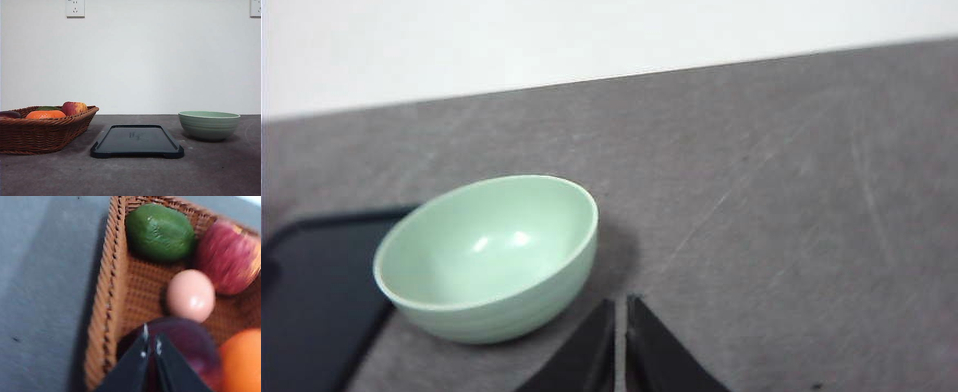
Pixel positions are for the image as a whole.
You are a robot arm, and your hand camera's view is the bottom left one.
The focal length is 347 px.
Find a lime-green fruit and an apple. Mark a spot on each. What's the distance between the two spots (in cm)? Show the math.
Lime-green fruit: pixel (160, 231), depth ≈ 34.7 cm
Apple: pixel (230, 257), depth ≈ 34.3 cm
Difference across the image ≈ 7.4 cm
Depth difference = 34.7 − 34.3 = 0.4 cm
Distance = √(difference across the image² + depth difference²) = √(7.4² + 0.4²) = 7.4 cm
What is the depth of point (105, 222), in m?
0.425
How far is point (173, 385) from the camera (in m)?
0.090
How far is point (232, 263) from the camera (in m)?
0.344
